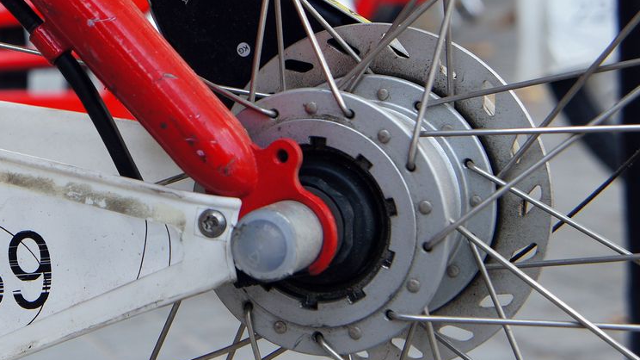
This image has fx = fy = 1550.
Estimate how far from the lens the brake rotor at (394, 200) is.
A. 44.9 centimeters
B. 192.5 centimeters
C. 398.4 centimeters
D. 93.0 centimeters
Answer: A
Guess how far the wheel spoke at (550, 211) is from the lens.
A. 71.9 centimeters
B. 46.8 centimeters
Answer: B
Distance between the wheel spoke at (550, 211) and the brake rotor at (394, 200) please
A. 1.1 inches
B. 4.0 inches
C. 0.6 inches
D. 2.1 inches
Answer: D
